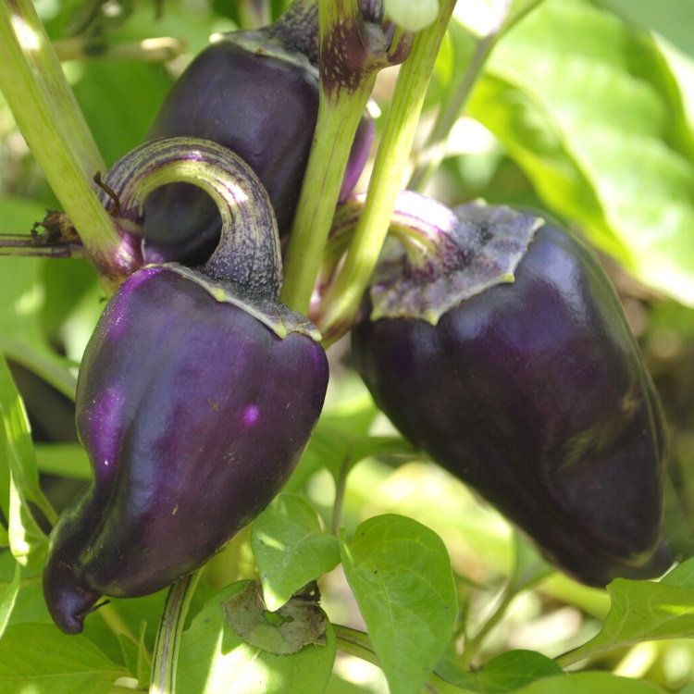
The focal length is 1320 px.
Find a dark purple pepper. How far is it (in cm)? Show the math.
Location: (184, 414)
Endpoints: (77, 632), (266, 195)
Apparent size = sqrt((266 - 77)**2 + (632 - 195)**2) = 476 px
Real size ~ 8.2 cm
Depth = focal length * real size / apparent size = 1320 * 8.2 / 476 = 22.7 cm
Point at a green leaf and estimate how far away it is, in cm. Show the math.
Location: (291, 548)
Endpoints: (280, 606), (296, 495)
Apparent size = sqrt((296 - 280)**2 + (606 - 495)**2) = 112 px
Real size ~ 2.0 cm
Depth = focal length * real size / apparent size = 1320 * 2.0 / 112 = 23.6 cm
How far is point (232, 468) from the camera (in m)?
0.227
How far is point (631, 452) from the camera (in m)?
0.289
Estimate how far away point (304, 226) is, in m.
0.255
